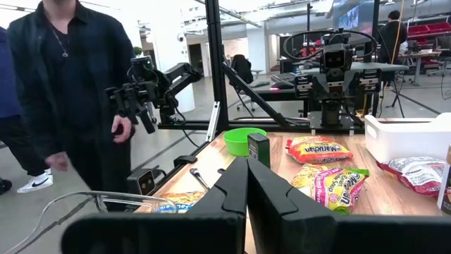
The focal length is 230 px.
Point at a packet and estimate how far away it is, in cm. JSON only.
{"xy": [331, 185], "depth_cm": 36.5}
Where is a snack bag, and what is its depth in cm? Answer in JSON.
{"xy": [417, 171], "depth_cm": 39.1}
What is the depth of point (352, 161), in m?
0.53
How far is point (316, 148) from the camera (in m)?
0.53
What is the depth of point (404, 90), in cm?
470.5
